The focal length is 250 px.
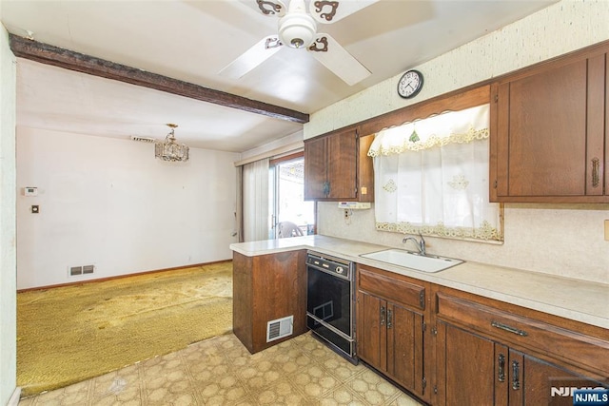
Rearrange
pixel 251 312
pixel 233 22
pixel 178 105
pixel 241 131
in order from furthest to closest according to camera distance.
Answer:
pixel 241 131 → pixel 178 105 → pixel 251 312 → pixel 233 22

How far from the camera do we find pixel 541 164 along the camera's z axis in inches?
55.0

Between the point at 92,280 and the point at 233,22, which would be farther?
the point at 92,280

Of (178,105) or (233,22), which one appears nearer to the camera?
(233,22)

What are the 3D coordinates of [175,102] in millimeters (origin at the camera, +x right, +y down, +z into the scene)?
(-1459, -1141, 2828)

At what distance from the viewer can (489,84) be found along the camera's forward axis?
167cm

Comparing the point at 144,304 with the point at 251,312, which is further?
the point at 144,304

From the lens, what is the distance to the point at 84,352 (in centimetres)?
229

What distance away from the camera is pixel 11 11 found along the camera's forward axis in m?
1.52

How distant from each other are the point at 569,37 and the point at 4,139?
3524mm

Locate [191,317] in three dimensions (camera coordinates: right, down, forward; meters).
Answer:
(-1.34, 1.35, 2.96)

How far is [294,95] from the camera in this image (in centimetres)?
275

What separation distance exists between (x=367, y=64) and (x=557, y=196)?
1.61m

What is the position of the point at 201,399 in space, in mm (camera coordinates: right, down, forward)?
(-722, 1377, 1747)

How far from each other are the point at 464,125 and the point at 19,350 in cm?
427

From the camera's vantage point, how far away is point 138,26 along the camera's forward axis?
1.65 m

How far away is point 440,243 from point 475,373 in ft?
3.09

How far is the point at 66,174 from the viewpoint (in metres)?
4.00

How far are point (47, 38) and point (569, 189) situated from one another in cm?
342

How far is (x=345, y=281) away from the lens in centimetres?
214

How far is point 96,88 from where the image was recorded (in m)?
2.52

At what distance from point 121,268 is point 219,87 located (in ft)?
12.6

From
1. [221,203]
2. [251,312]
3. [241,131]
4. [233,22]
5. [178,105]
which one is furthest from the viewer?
[221,203]
